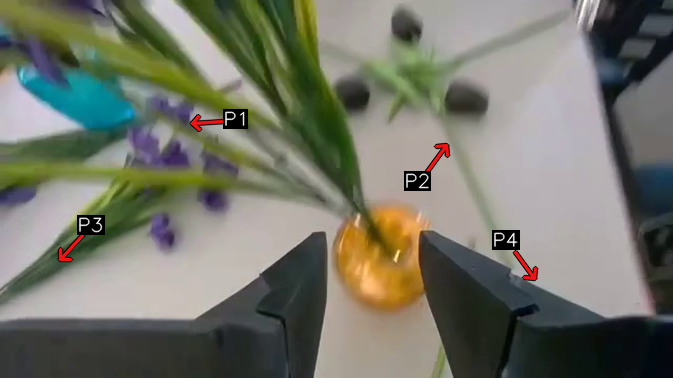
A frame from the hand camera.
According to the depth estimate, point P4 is 12 in from the camera.
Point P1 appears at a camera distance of 15 in.
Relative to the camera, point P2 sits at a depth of 14 in.
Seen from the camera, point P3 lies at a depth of 12 in.
